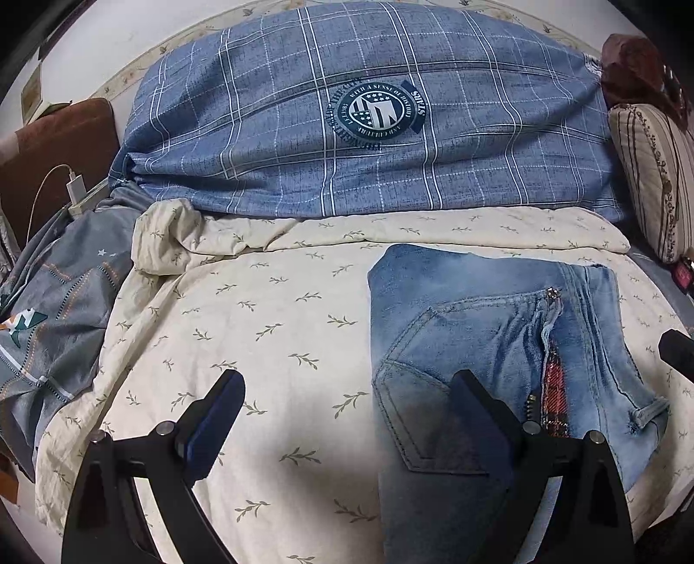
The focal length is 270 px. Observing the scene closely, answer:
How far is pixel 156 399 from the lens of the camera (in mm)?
180

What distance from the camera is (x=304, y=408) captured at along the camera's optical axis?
0.569 ft

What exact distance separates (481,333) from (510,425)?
0.257 ft

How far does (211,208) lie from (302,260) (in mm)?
201

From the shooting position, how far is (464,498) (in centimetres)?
8.8

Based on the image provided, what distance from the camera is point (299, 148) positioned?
1.113ft

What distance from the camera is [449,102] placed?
321mm

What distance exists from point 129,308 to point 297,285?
22.0 cm

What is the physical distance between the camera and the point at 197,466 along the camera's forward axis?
0.061m

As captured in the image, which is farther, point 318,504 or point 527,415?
point 318,504

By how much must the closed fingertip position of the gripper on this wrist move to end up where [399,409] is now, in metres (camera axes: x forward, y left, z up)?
(0.003, -0.029, -0.025)

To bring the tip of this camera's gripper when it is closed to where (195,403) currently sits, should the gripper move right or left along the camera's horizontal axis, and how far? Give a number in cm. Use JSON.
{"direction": "left", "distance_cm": 5.6}

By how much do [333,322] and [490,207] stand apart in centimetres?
30.6

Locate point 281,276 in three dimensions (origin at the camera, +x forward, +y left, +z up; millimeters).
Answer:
(295, 73, 25)

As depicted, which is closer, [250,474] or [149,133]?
[250,474]

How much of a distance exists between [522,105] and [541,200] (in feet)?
0.568

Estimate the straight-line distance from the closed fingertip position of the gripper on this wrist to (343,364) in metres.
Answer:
0.067

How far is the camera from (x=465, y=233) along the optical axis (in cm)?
30.3

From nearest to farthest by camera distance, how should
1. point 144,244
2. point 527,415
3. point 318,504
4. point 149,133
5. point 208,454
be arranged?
point 208,454 → point 527,415 → point 318,504 → point 144,244 → point 149,133

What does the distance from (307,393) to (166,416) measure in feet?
0.408

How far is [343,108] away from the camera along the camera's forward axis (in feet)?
1.108

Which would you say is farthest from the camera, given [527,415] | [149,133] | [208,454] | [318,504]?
[149,133]

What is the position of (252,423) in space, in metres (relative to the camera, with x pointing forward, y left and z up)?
(0.167, 0.067, -0.089)

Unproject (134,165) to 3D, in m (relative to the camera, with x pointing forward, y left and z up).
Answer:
(0.327, 0.388, 0.245)

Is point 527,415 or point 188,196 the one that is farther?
point 188,196

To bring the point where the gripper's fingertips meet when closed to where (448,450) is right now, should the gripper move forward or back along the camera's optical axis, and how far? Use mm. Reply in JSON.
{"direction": "back", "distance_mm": 24}

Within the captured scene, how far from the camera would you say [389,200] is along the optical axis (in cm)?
36.0
